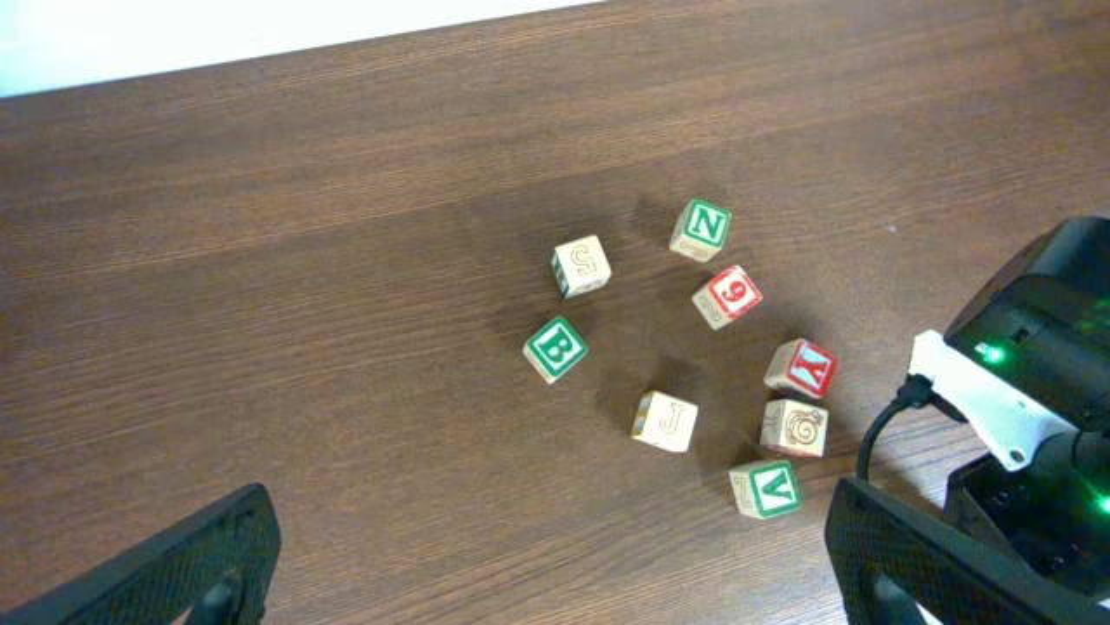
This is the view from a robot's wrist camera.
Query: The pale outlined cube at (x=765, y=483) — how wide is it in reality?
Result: 38 mm or so.
